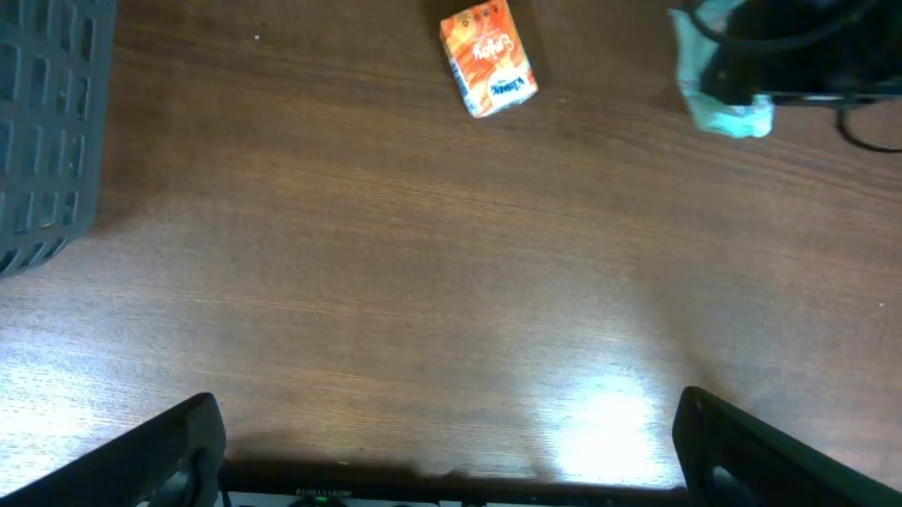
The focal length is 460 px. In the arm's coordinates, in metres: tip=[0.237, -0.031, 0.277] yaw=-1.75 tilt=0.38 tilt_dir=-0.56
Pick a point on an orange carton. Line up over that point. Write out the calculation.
Orange carton: pixel (481, 37)
Where the gripper would land: (399, 259)
Offset right in the image ≈ 0.059 m
Offset up in the image ≈ 0.169 m
Image right, in the arm's axes = (cos(yaw), sin(yaw)) = (cos(-1.75), sin(-1.75)) = (-0.178, -0.984)
Image up, in the arm's axes = (-sin(yaw), cos(yaw)) = (0.984, -0.178)
Move = offset right × image right + offset up × image up = 0.059 × (-0.178, -0.984) + 0.169 × (0.984, -0.178) = (0.156, -0.088) m
Target = tip + move = (0.237, -0.031) + (0.156, -0.088) = (0.393, -0.119) m
Distance to move = √(0.156² + (-0.088)²) = 0.179 m
Lined up before moving (within 0.02 m)? 0.179 ≥ 0.02, so no
